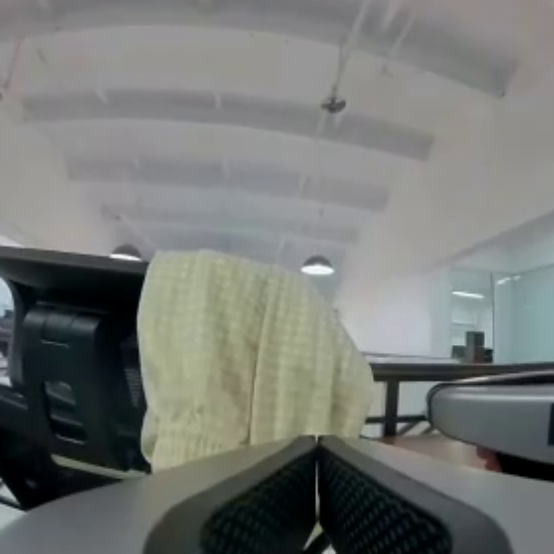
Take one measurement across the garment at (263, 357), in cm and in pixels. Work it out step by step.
Actual span ≈ 12.1 cm
Edges: (140, 362), (363, 354)
Span in the image = √((363 − 140)² + (362 − 354)²) = 223 px
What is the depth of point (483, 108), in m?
2.68
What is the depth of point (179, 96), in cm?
280.8
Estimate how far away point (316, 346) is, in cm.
16.4
